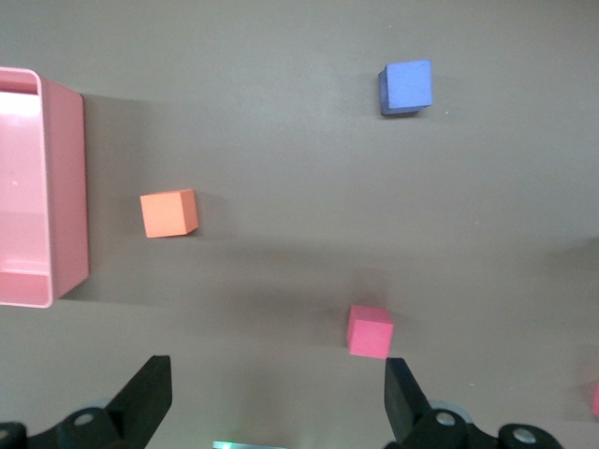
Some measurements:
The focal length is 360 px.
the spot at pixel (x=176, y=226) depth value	526 millimeters
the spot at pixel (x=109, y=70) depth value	547 millimeters
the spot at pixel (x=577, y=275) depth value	586 millimeters
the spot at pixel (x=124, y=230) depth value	591 millimeters
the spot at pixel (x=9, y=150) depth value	569 millimeters
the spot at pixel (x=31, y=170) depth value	575 millimeters
